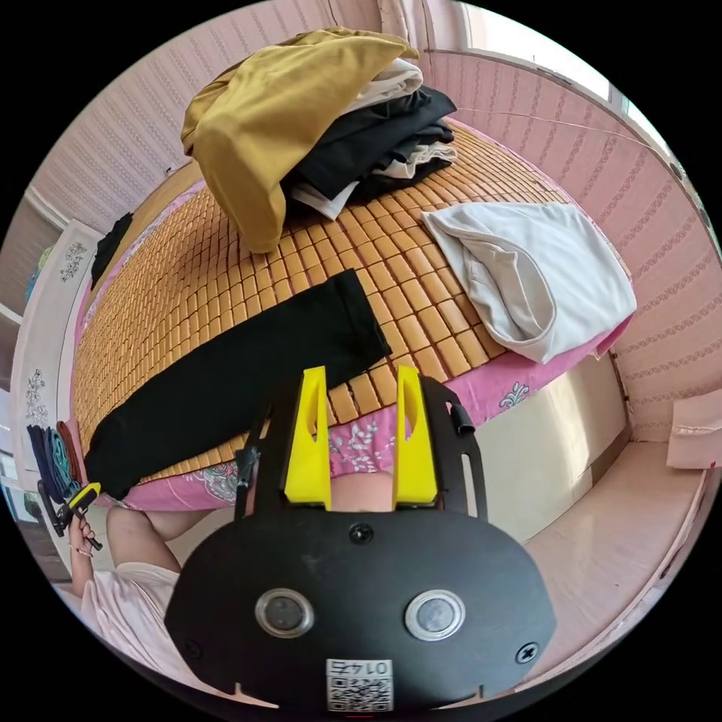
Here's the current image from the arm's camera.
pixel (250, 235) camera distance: 23.3 centimeters
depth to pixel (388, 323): 23.0 centimeters
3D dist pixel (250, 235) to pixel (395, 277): 21.0 centimeters
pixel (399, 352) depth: 22.1 centimeters
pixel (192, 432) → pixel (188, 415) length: 2.6 centimeters
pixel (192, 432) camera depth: 23.6 centimeters
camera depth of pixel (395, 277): 24.0 centimeters
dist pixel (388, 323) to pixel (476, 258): 14.4 centimeters
